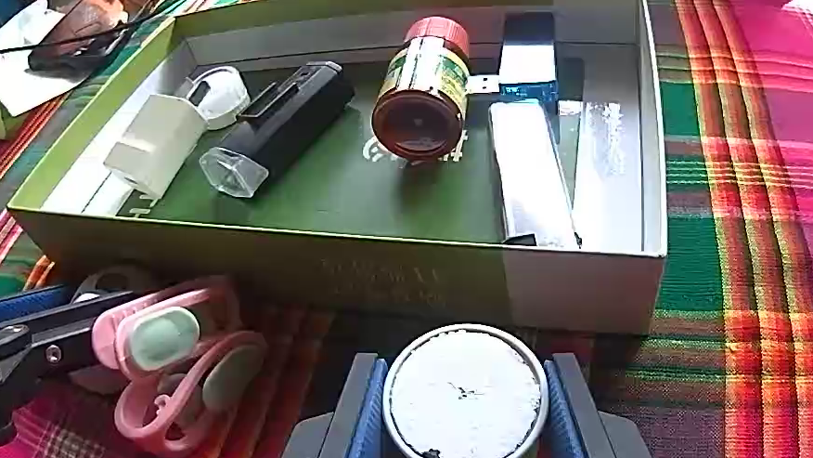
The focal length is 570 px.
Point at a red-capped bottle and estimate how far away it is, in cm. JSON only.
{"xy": [426, 87], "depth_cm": 18.6}
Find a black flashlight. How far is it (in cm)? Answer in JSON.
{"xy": [284, 124], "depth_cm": 20.8}
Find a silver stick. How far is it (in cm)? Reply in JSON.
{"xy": [531, 171], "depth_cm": 18.0}
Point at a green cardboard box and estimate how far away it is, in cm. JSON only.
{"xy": [585, 283], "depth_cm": 13.5}
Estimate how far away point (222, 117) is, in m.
0.243
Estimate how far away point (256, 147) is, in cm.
20.0
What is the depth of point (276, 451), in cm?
14.3
